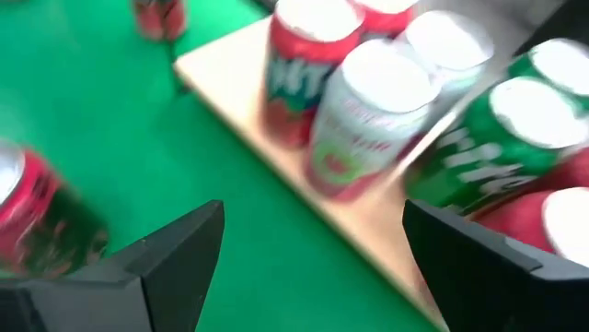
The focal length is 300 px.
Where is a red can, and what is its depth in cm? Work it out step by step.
Position in the image: (160, 14)
Edge pixels: (137, 20), (186, 20)
Apparent span = 186 - 137 = 49 px
True span ~ 5.7 cm
Distance from the camera = focal length * true span / apparent span = 300 * 5.7 / 49 = 34.9 cm
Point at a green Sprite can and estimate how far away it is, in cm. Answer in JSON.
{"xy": [555, 63], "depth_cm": 21.1}
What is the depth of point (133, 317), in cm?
5.5
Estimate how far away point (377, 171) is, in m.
0.210
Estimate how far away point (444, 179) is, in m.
0.221
